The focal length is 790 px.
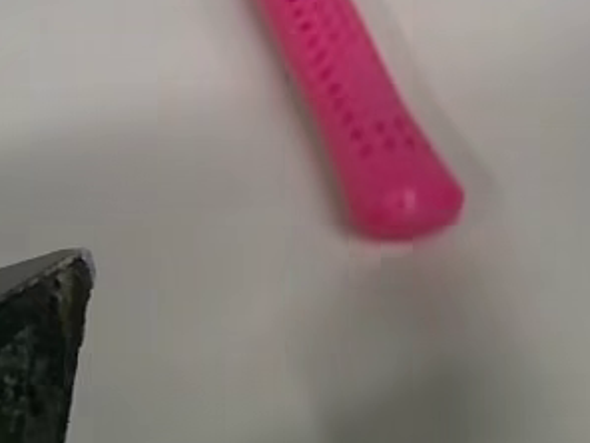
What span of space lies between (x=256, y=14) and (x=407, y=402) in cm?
10.0

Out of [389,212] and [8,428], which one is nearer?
[8,428]

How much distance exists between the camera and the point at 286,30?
0.17m

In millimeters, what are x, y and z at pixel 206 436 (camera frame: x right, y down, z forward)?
(-14, 34, 125)

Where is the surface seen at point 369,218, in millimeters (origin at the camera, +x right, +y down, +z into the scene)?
(14, -1, 145)

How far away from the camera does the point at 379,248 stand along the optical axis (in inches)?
5.93

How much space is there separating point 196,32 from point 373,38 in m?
0.04

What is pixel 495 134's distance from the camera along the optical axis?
0.17m

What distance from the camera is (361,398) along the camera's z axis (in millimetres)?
134

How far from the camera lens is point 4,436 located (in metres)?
0.07

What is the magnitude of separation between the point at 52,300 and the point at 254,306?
0.06m

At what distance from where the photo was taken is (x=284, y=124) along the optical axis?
17.0 centimetres

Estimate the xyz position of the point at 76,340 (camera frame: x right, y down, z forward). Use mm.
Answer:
(-27, 15, 98)

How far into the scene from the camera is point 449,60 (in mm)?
184

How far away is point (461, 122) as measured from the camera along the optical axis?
173mm

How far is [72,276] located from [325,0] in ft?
0.32

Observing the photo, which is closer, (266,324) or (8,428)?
(8,428)

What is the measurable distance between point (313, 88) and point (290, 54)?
0.51 inches

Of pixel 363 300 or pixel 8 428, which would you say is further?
pixel 363 300

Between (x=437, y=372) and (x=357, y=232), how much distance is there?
0.03 meters

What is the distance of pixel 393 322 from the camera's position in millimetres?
142
